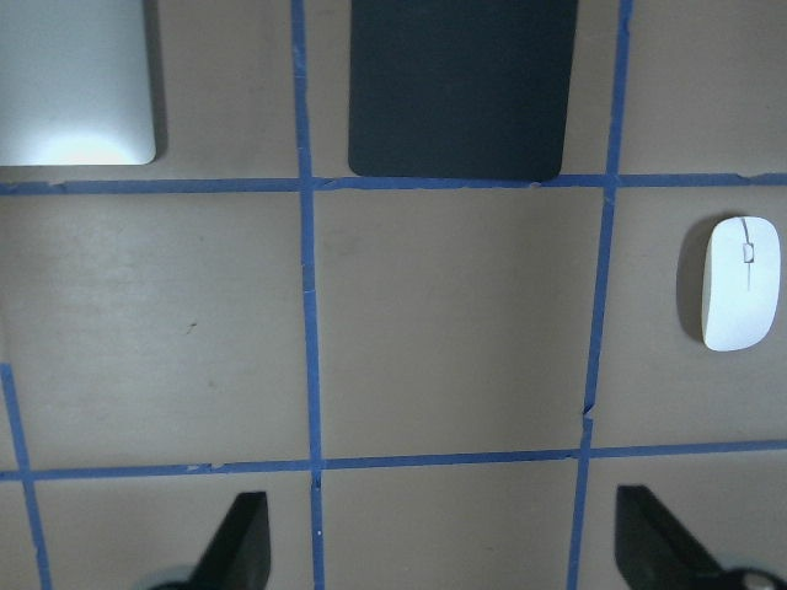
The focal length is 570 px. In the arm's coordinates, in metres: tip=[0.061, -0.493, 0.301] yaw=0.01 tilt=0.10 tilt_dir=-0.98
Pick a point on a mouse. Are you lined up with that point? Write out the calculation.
Mouse: at (744, 251)
Spot straight below the gripper: (390, 293)
Gap right in the picture ≈ 0.280 m
Gap up in the picture ≈ 0.027 m
Picture right, in the arm's axes = (cos(yaw), sin(yaw)) = (cos(0.01), sin(0.01)) = (1.000, 0.010)
Picture up, in the arm's axes = (-sin(yaw), cos(yaw)) = (-0.010, 1.000)
Move = gap right × picture right + gap up × picture up = 0.280 × (1.000, 0.010) + 0.027 × (-0.010, 1.000) = (0.280, 0.030) m
Goal = tip + move = (0.061, -0.493) + (0.280, 0.030) = (0.341, -0.463) m
Distance to move = √(0.280² + 0.030²) = 0.282 m
Lined up (within 0.02 m)? 0.282 ≥ 0.02, so no
